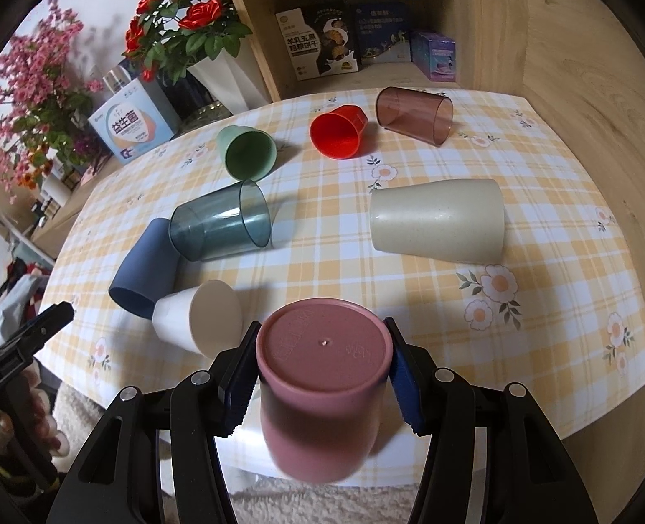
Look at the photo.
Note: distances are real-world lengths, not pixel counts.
The segment joining point <313, 400> and point <138, 128> has a length of 34.1 in.
Measured from the camera, point <313, 400> is 3.1 in away.
The Euclidean distance from point <121, 210> to point <159, 292> measures 14.1 in.
Measured from the camera, the closer of point <335, 380> and point <138, 128> is point <335, 380>.
Of point <159, 292> and point <121, 210>, nearest the camera position is point <159, 292>.
Point <542, 228> appears at a camera distance of 8.2 in.
The segment joining point <198, 161> and point <335, 380> has a length of 18.4 in.
